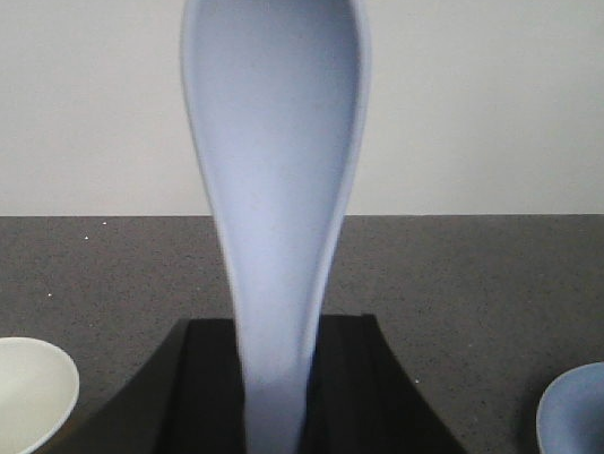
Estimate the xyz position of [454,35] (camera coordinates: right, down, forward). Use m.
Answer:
(0.172, -0.217, 0.642)

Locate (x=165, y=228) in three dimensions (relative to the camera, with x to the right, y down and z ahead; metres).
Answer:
(-0.166, 0.002, 0.674)

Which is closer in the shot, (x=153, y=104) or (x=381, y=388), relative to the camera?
(x=381, y=388)

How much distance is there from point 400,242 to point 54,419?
1.526 ft

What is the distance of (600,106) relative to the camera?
713mm

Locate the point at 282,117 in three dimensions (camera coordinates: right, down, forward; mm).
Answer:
(-4, -21, 106)

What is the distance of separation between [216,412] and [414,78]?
628 mm

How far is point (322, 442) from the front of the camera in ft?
0.26

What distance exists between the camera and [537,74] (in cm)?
68.0

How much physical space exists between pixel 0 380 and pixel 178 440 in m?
0.30

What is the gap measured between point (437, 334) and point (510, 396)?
87mm

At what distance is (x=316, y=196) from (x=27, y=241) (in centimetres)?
60.9

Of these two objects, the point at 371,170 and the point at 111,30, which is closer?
the point at 111,30

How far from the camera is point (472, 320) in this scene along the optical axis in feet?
1.88

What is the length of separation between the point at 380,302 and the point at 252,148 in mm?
498

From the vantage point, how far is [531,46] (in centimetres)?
66.2

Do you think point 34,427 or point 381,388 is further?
point 34,427

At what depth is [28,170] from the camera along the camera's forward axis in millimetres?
646

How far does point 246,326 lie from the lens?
0.10 metres

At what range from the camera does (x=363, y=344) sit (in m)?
0.10

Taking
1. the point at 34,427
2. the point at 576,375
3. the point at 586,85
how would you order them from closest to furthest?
the point at 34,427 < the point at 576,375 < the point at 586,85

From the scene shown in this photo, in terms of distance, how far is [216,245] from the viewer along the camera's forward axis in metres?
0.65

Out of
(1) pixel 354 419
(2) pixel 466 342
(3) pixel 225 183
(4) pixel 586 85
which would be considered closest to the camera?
(1) pixel 354 419
